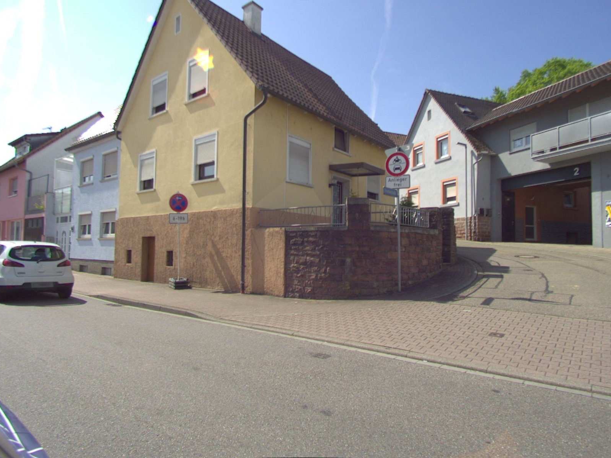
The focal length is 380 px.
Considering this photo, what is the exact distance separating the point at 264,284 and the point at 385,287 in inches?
127

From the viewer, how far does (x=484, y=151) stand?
66.8 ft

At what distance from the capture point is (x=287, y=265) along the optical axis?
9.57 meters

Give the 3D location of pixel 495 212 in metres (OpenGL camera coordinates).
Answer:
(10.19, 0.86, -20.45)

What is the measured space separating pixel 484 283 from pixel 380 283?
2831 millimetres

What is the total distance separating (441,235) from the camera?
10.6 metres

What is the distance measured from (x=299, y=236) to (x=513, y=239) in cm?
1604

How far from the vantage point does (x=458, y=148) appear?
2187cm

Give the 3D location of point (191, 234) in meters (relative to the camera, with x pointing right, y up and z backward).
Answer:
(-3.65, -0.16, -12.24)

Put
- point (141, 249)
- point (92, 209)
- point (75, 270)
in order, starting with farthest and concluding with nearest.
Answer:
point (92, 209) > point (141, 249) > point (75, 270)

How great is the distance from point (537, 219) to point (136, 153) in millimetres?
21329

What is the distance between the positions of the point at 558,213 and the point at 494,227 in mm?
5229

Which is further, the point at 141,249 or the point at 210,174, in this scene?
the point at 141,249

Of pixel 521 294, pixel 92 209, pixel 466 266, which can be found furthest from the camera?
pixel 92 209

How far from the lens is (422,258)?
9179 mm

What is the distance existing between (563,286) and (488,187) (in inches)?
518

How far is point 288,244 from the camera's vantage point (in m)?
9.64

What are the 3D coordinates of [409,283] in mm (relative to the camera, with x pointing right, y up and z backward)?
(2493, -1280, -9148)

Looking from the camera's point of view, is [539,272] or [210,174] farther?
[210,174]

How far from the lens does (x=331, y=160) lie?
44.3 feet

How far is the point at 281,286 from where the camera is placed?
9672 mm

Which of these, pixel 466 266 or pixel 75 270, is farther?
pixel 466 266

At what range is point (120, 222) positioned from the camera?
609 inches
